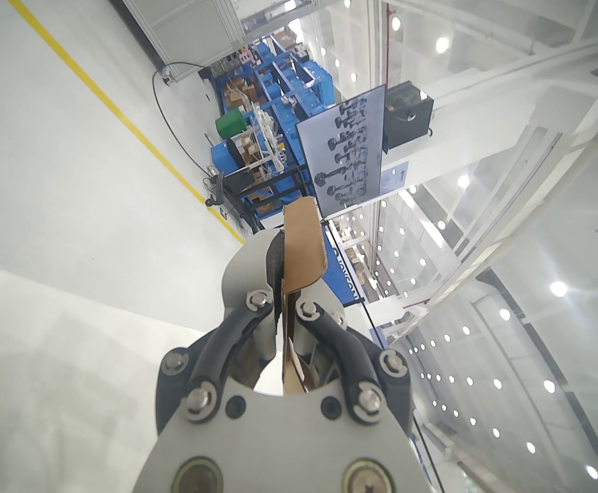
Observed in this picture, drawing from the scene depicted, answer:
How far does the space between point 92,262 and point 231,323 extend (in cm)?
107.7

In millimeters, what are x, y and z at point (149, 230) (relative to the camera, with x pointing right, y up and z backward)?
(-772, 115, -1248)

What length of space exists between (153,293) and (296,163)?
231.8 cm

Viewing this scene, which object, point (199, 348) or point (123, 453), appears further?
point (123, 453)

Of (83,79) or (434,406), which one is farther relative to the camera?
(434,406)

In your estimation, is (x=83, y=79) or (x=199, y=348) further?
(x=83, y=79)

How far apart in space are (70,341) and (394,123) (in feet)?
11.58

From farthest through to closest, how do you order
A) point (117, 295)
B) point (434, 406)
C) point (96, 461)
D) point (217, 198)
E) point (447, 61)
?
point (434, 406) > point (447, 61) > point (217, 198) > point (117, 295) > point (96, 461)

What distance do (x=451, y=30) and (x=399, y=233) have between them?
4.30 meters

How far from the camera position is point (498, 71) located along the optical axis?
2744mm

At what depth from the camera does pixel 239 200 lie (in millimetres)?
2681

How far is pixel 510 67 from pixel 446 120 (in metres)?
1.13

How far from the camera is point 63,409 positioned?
5.81 inches

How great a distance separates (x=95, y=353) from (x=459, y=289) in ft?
22.45

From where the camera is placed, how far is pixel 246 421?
0.06 metres

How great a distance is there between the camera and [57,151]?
0.86 meters

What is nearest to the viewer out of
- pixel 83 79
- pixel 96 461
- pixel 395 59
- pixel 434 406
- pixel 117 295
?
pixel 96 461

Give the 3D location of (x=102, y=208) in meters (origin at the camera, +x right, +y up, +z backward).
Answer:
(-0.844, 0.194, -0.992)

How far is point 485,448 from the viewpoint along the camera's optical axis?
4.72m

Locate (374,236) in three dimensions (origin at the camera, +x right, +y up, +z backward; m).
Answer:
(2.506, 0.398, -6.280)

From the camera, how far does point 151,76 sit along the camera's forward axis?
2000 millimetres

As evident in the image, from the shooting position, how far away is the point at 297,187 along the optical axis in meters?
2.62

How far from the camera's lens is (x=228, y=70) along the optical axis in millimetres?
4697
